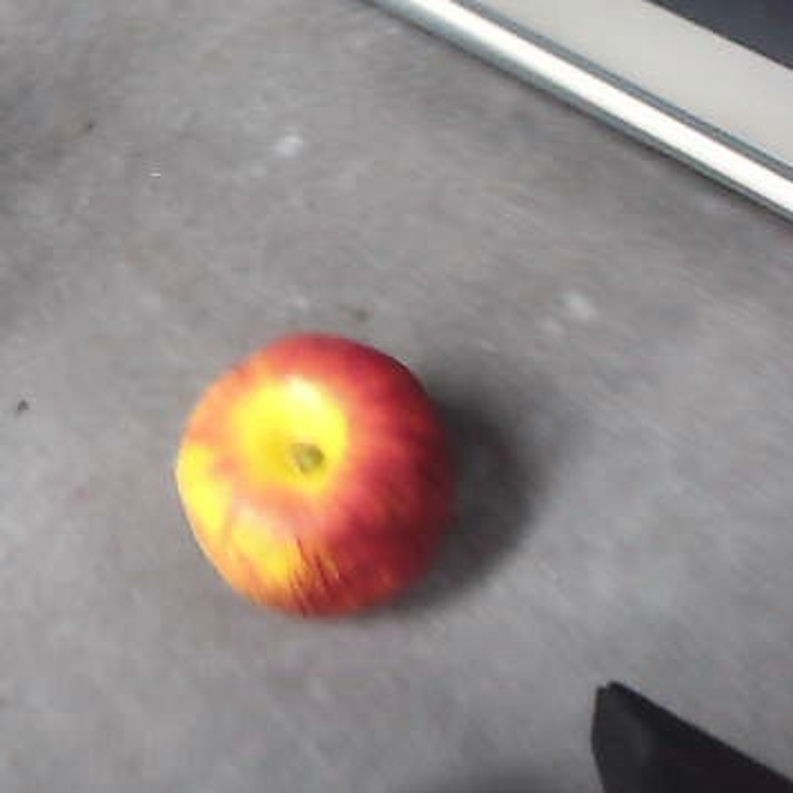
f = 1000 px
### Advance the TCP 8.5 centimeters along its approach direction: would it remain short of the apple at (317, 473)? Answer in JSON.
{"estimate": true}

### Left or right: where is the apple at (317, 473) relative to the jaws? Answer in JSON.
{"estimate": "right"}

